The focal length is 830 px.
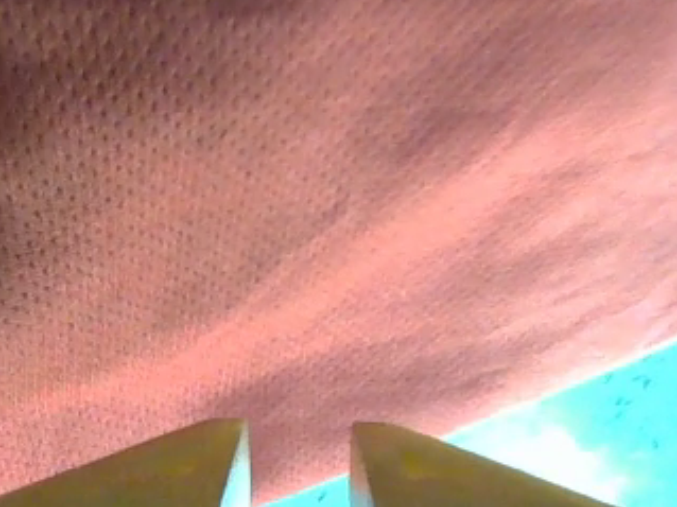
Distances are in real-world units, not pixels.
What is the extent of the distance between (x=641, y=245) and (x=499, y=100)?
0.173 ft

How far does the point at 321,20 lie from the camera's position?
0.089 m

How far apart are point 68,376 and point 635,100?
0.290 feet

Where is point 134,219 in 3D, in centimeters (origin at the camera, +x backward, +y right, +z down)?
(-9.1, -2.3, -0.4)

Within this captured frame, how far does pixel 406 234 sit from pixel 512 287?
0.029m

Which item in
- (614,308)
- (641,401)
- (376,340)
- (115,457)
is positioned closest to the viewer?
(115,457)

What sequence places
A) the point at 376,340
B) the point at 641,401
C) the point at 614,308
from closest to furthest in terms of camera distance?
the point at 376,340 < the point at 614,308 < the point at 641,401

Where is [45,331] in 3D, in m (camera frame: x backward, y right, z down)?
(-0.094, -0.033, 0.009)

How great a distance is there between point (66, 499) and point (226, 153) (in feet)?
0.129

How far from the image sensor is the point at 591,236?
0.455ft

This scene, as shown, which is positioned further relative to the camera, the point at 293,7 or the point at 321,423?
the point at 321,423

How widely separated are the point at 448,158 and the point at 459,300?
30mm

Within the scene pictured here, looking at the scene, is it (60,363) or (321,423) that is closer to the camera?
(60,363)

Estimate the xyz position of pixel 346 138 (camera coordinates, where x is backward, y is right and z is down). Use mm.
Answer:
(-100, 1, -14)

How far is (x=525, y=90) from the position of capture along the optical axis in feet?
0.360

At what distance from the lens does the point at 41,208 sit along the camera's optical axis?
8.5 cm

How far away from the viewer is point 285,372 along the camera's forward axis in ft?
0.406

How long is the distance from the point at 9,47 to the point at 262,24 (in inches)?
1.02

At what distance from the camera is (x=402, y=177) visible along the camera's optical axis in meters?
0.109

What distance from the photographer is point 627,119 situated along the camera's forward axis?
125 mm

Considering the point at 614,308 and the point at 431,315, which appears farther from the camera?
the point at 614,308

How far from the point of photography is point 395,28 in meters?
0.094

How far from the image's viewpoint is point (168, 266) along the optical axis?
0.097 metres
